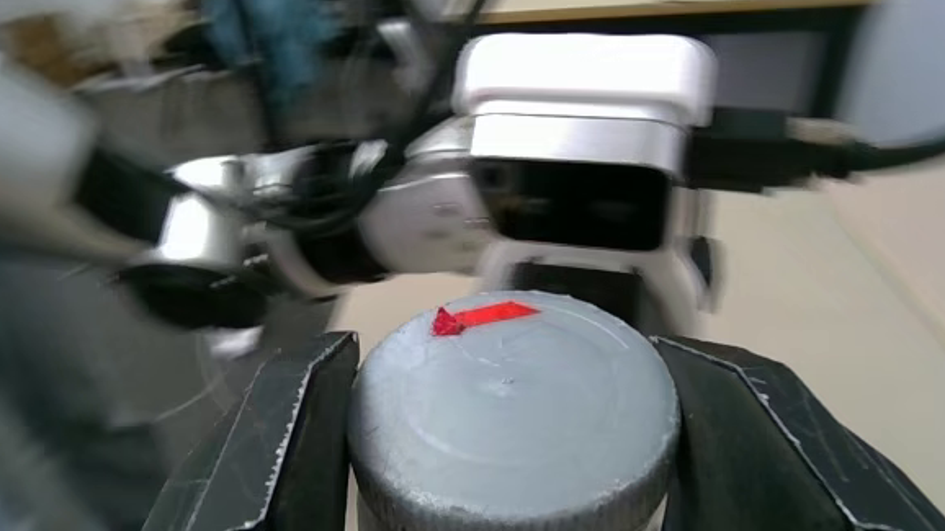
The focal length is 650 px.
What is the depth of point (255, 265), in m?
0.320
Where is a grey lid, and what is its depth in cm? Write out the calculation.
Position in the image: (510, 409)
Endpoints: (349, 431), (677, 431)
Size in pixels = 677 − 349 = 328 px
Actual size ≈ 4.2 cm
Distance from the camera = focal length × actual size ÷ size in pixels = 650 × 4.2 ÷ 328 = 8.3 cm
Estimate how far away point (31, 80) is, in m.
0.266
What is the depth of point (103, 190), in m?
0.282
